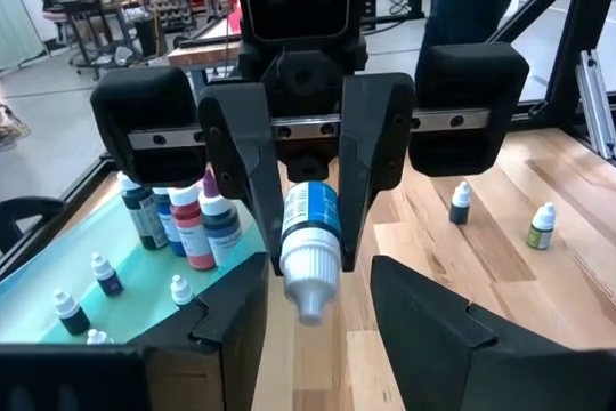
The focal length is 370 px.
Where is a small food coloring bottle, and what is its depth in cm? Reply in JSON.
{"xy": [71, 314], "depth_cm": 32.5}
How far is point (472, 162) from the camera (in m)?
0.187
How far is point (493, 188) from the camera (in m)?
0.468
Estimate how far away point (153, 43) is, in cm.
461.9
